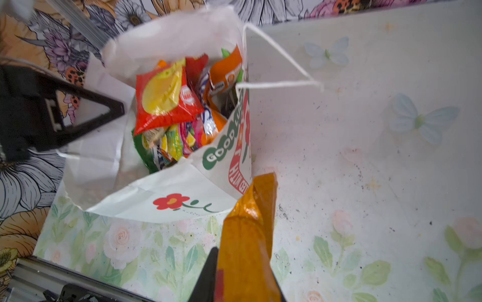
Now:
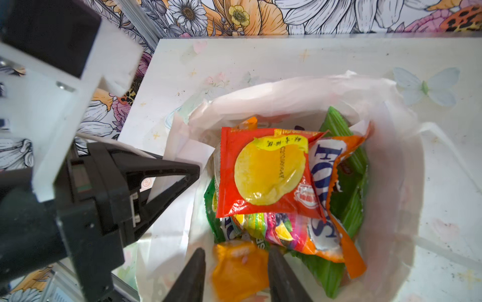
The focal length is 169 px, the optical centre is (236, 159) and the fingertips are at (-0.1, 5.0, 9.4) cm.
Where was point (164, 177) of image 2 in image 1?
[86, 102]
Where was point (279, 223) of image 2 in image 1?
[187, 135]
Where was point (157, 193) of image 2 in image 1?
[83, 119]
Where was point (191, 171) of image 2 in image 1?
[113, 104]
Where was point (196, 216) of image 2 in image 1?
[127, 149]
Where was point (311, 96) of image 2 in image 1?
[200, 36]
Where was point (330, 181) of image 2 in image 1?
[207, 81]
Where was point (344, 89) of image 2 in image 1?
[215, 24]
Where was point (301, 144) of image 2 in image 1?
[181, 62]
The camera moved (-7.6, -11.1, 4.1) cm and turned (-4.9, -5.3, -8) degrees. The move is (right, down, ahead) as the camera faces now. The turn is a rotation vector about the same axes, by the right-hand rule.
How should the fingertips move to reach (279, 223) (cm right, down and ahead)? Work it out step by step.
Same point in image 1: (187, 135)
Lens distortion: small
With the camera's turn undone = (187, 135) rotated by (4.9, 5.3, 8) degrees = (208, 115)
Disparity in y = 115 - 223 = -108 px
Pixels from centre = 115 - 159 = -44 px
Depth = (focal length * move down - pixels from centre * move ahead) / disparity = (169 * (-11.1) - (-44) * 4.1) / (-108) = (-1875.9 - (-180.4)) / (-108) = -1695.5 / (-108) = 15.7 cm
Right of the camera ~ 4.0 cm
Down from the camera ~ 5.5 cm
From the fingertips = (right, down, depth) - fingertips = (4.0, 5.5, 15.7) - (-0.1, 5.0, 9.4) = (4.1, 0.5, 6.3) cm
Between the fingers? no
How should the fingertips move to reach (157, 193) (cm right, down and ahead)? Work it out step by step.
Same point in image 1: (83, 119)
Lens distortion: small
With the camera's turn undone = (83, 119) rotated by (4.9, 5.3, 8) degrees = (113, 88)
Disparity in y = 88 - 193 = -105 px
Pixels from centre = 88 - 159 = -71 px
Depth = (focal length * move down - pixels from centre * move ahead) / disparity = (169 * (-11.1) - (-71) * 4.1) / (-105) = (-1875.9 - (-291.1)) / (-105) = -1584.8 / (-105) = 15.1 cm
Right of the camera ~ -7.0 cm
Down from the camera ~ 2.8 cm
From the fingertips = (right, down, depth) - fingertips = (-7.0, 2.8, 15.1) - (-0.1, 5.0, 9.4) = (-6.9, -2.2, 5.7) cm
Between the fingers? no
